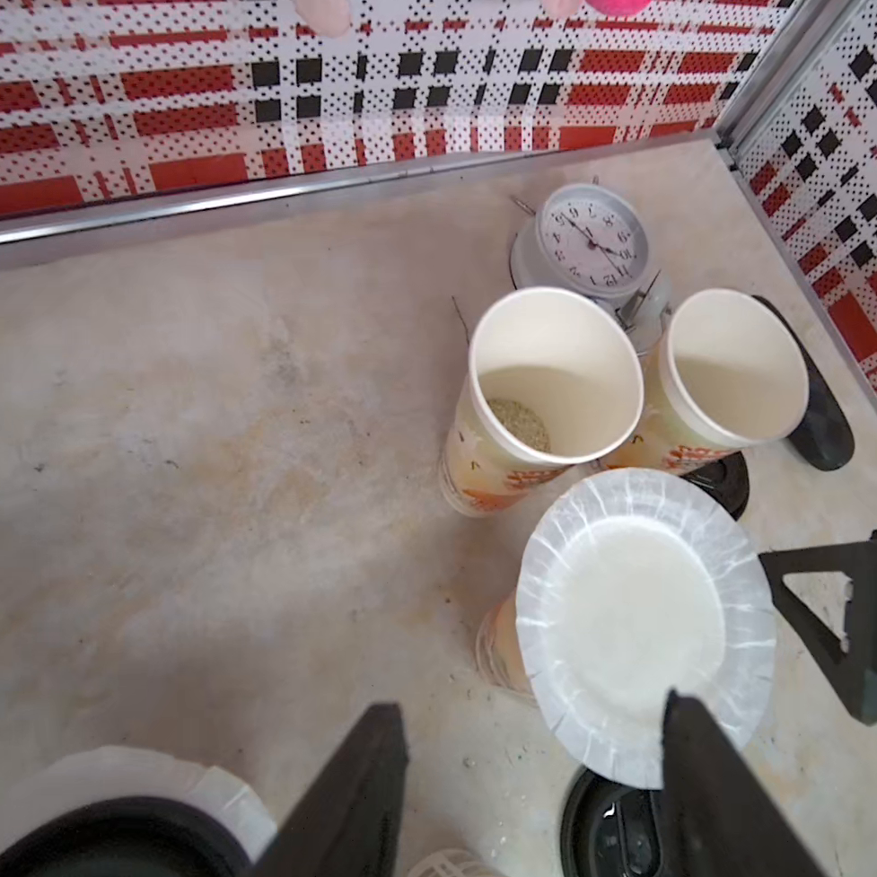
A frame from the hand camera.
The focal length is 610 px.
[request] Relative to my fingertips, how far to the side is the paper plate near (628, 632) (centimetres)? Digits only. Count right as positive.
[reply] 4.2
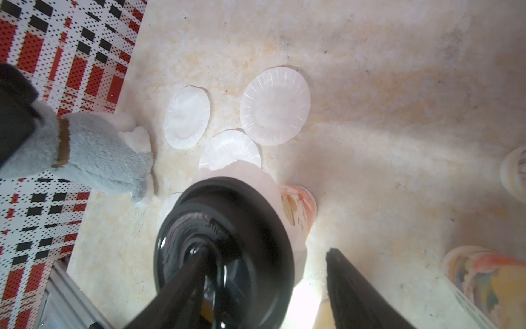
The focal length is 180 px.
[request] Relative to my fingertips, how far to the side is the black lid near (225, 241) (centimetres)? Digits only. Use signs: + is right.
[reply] -2.0
